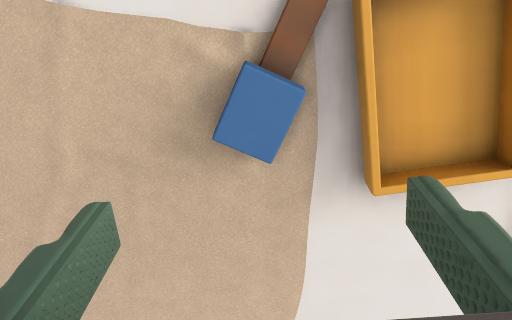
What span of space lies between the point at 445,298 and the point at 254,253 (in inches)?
7.92

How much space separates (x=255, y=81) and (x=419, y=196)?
0.194 m

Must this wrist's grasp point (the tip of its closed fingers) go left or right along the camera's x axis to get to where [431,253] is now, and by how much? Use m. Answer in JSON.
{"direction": "right", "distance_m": 0.055}

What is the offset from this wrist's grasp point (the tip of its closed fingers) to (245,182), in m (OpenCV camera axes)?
(-0.011, 0.000, 0.221)

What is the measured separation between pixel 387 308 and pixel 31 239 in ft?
1.179

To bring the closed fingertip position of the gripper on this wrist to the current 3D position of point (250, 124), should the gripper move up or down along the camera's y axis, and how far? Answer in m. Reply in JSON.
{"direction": "up", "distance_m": 0.047}

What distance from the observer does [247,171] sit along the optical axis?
38.0 cm

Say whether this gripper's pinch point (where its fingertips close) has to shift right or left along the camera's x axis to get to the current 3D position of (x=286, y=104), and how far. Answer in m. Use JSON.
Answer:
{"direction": "right", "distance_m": 0.022}

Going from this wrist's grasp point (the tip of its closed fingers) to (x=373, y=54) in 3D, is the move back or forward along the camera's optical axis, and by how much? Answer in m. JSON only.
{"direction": "forward", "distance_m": 0.148}

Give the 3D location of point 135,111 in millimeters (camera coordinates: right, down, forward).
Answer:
(-102, -41, 360)

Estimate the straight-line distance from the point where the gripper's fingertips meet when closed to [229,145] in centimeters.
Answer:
17.6

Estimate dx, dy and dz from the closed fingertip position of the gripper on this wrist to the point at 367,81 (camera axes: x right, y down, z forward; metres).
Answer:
(0.082, -0.079, 0.155)

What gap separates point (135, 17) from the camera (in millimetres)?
333

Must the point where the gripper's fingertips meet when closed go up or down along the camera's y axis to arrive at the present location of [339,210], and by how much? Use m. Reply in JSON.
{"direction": "down", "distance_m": 0.027}

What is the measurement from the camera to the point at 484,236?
0.377ft

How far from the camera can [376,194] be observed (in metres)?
0.351

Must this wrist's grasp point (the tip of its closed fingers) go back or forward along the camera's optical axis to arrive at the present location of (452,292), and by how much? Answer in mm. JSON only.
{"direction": "back", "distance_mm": 39}

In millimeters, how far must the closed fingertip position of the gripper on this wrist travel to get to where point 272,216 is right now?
237

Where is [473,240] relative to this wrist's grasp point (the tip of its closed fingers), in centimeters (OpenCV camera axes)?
(5.8, 0.2, -4.8)

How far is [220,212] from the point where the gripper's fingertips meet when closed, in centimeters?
23.7
